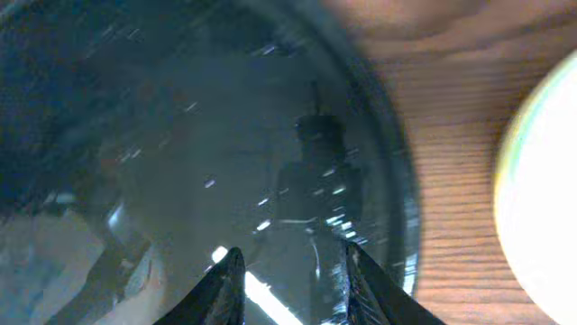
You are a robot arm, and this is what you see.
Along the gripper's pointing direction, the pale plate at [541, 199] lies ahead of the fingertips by 7.4 centimeters.
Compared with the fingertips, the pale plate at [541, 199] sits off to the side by 14.9 centimeters right.
